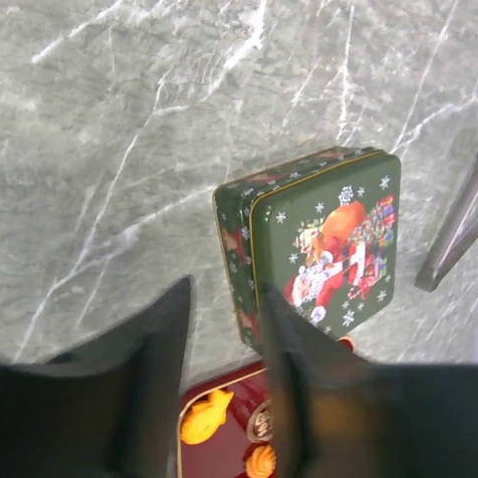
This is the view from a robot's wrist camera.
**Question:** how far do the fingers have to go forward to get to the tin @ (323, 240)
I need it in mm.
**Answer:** Estimated 131 millimeters.

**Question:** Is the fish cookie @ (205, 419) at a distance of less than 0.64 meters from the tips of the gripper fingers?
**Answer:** yep

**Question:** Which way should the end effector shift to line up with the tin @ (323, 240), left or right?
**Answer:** I'm going with right.

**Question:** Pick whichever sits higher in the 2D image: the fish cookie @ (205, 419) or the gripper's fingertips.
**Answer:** The gripper's fingertips are higher in the 2D image.

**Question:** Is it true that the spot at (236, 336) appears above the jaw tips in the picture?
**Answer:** Nope.

